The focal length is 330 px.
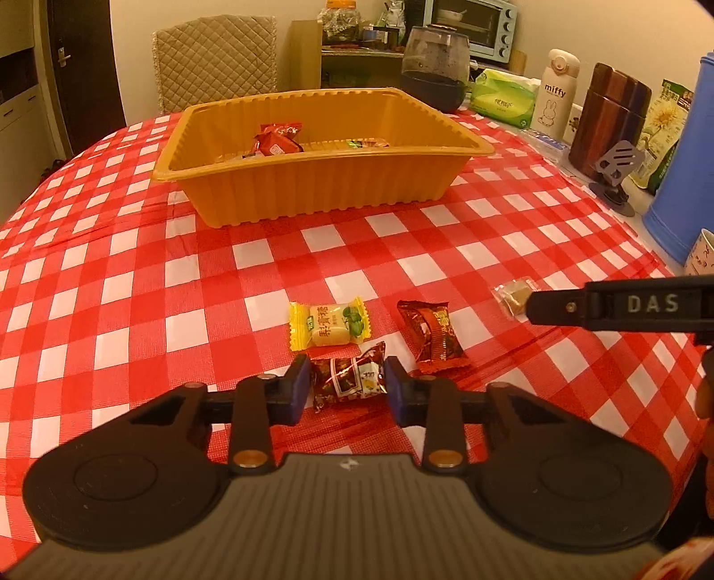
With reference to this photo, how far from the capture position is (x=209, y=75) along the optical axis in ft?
2.937

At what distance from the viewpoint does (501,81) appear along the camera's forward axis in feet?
1.733

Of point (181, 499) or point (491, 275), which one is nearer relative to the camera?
point (181, 499)

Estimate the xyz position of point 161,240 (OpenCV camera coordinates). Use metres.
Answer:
(-0.154, -0.034, 0.243)

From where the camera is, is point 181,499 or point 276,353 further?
point 276,353

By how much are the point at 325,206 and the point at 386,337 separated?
0.425 ft

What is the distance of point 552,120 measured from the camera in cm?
45.1

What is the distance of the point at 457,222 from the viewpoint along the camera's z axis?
11.06 inches

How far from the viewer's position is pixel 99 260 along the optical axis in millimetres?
222

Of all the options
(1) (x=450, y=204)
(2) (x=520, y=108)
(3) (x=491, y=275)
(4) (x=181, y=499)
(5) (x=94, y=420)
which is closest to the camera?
(4) (x=181, y=499)

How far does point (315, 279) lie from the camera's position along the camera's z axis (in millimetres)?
222

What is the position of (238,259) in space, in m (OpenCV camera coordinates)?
(-0.079, -0.016, 0.232)

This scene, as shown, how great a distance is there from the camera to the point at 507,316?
207 millimetres

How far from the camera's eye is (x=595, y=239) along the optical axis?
28.7 cm

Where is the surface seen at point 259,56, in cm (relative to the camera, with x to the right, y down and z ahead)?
(-30.2, -77.2, 92.3)

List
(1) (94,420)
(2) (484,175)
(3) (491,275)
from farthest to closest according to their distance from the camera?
1. (2) (484,175)
2. (3) (491,275)
3. (1) (94,420)

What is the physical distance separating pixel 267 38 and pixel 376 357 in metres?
1.170

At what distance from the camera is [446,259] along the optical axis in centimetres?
24.4

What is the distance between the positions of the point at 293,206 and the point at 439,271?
0.405ft

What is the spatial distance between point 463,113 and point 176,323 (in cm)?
59.2

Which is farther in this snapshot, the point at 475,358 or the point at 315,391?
the point at 475,358

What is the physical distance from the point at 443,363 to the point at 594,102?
0.508 meters

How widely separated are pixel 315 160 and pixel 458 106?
45.9 centimetres
